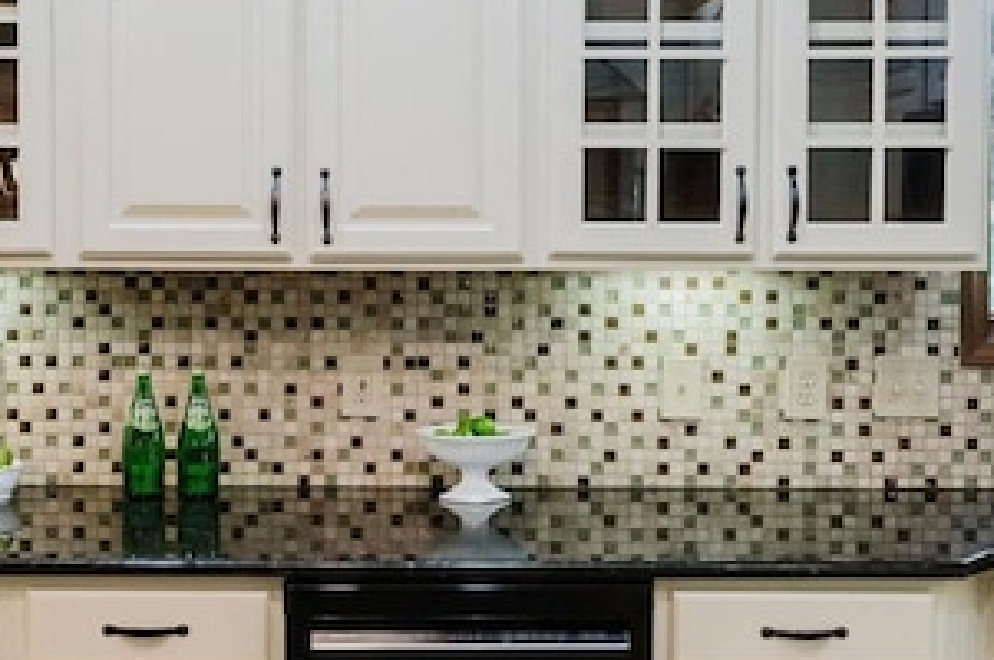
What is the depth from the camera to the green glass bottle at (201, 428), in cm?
269.5
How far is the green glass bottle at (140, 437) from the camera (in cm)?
268.9
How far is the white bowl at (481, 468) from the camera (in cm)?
252.3
